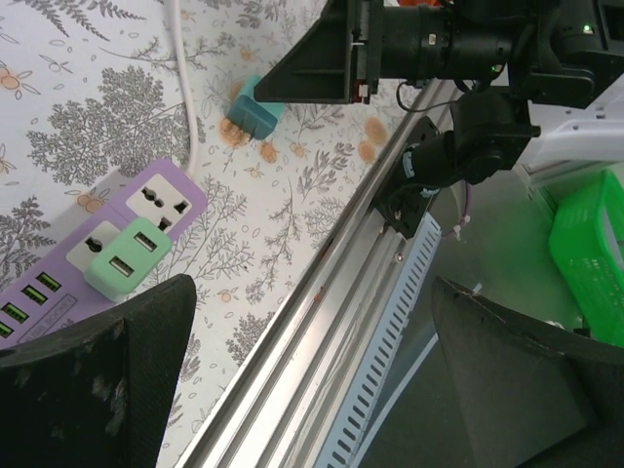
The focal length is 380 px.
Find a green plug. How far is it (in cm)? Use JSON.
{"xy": [127, 258], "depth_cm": 20.0}
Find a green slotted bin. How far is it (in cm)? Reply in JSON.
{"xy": [590, 254], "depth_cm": 64.3}
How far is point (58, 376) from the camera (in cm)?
7.1
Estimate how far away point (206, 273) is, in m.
0.305
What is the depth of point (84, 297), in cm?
22.4
